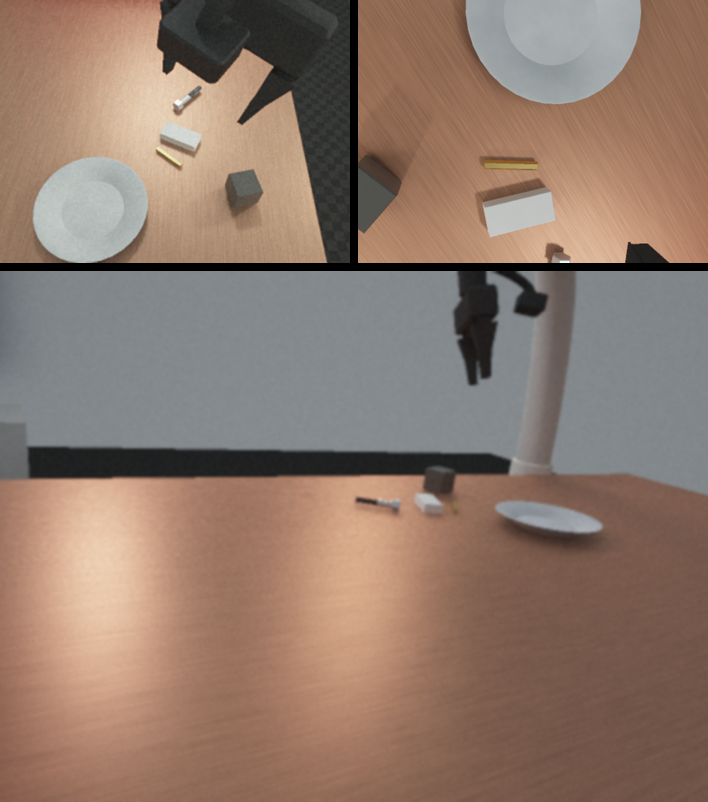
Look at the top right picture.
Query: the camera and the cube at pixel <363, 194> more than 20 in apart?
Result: no
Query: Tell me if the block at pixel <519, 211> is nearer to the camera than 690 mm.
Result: yes
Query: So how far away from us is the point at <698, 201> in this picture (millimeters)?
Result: 364 mm
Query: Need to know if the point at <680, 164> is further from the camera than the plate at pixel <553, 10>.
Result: yes
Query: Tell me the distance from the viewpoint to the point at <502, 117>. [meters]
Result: 0.296 m
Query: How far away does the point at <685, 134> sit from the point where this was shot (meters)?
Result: 0.350 m
